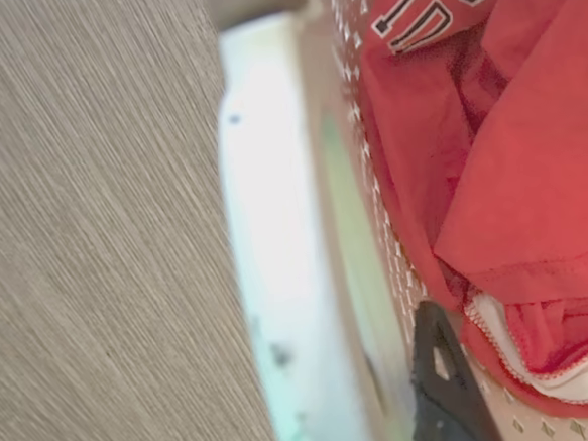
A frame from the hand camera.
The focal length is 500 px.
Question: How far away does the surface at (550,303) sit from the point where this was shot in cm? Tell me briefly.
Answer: 14.6 cm from the camera.

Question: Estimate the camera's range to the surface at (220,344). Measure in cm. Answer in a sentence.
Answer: It's roughly 27.4 cm from the lens.

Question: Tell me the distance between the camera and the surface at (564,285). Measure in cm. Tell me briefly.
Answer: About 13.4 cm.

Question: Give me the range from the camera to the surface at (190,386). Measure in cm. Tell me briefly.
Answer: Roughly 28.3 cm.

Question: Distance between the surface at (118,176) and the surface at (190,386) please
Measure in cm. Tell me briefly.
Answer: Around 11.7 cm, point to point.

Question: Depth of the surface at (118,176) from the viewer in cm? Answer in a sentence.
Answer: It's 25.6 cm away.

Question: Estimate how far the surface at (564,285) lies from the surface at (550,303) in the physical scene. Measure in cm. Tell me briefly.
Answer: Approximately 1.4 cm.

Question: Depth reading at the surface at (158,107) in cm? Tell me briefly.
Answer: About 24.9 cm from the camera.

